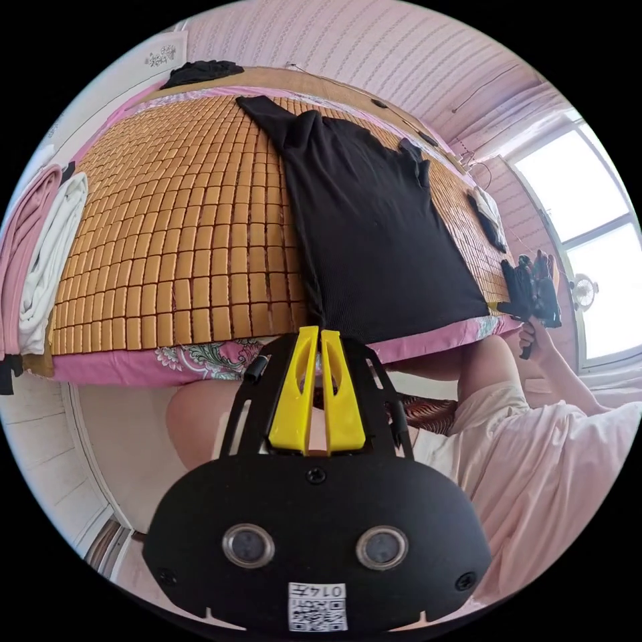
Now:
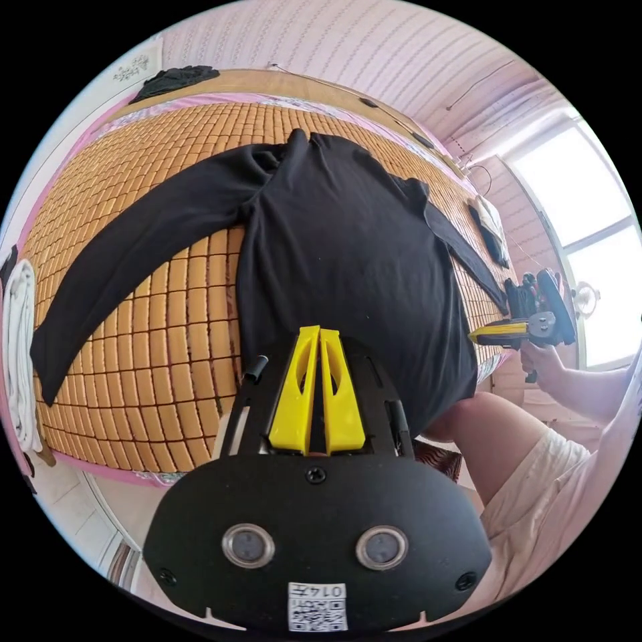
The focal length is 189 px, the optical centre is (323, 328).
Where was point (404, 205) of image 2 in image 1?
[407, 182]
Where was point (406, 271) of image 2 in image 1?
[409, 223]
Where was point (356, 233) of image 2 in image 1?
[371, 192]
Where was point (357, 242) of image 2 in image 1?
[372, 197]
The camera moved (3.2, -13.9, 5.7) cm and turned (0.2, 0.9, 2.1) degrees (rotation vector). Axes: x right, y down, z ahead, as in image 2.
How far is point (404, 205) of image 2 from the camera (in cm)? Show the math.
In image 1: (407, 182)
Lens distortion: too large to triangulate
Depth ~ 36.1 cm
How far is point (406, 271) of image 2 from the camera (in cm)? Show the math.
In image 1: (409, 223)
Lens distortion: too large to triangulate
Depth ~ 30.7 cm
